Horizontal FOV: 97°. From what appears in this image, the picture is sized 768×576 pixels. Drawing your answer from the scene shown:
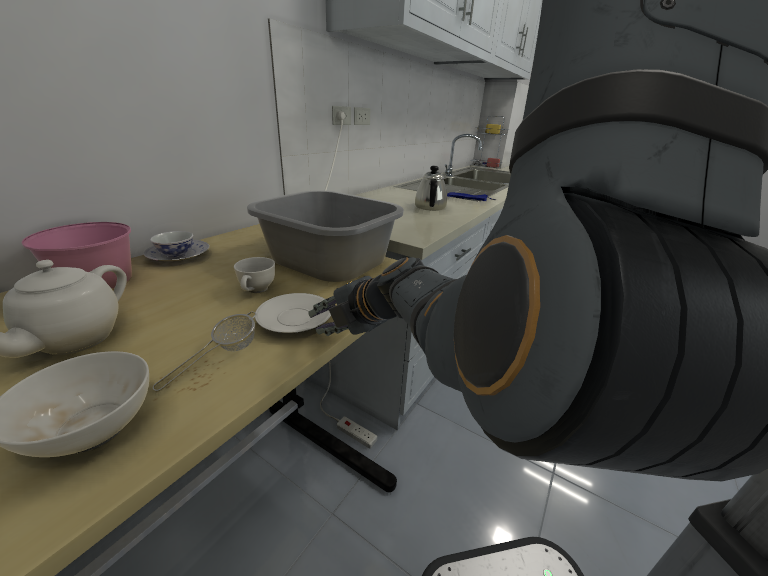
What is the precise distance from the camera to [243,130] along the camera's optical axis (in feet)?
3.596

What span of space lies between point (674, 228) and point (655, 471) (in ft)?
0.243

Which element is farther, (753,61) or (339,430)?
(339,430)

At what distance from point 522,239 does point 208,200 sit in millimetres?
1157

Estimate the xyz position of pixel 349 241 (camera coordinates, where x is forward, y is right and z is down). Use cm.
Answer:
(77.6, -7.9, -10.7)

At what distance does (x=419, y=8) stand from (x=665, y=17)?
135.6cm

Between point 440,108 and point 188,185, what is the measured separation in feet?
5.538

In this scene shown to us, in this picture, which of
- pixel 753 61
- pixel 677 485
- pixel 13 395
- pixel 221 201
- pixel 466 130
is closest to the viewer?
pixel 753 61

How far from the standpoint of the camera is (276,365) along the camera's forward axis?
1.839 feet

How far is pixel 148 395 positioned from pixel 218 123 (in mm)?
858

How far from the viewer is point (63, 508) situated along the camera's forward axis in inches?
13.84

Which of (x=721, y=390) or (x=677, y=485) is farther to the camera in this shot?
(x=677, y=485)

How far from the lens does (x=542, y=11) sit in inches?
5.61

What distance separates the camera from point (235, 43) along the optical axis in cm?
99.8

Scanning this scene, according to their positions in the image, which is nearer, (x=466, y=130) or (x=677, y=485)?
(x=677, y=485)

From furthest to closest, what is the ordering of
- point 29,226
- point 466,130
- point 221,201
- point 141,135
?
1. point 466,130
2. point 221,201
3. point 141,135
4. point 29,226

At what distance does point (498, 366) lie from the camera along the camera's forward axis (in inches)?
4.11

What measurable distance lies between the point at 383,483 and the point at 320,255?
89.3 centimetres

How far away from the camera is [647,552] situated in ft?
3.568

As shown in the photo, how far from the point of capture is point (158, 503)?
3.783 ft

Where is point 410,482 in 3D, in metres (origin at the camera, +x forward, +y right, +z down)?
(1.258, 0.099, 0.724)

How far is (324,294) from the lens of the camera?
2.568 ft

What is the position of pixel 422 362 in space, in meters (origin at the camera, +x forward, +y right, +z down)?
(1.414, 0.161, 0.312)
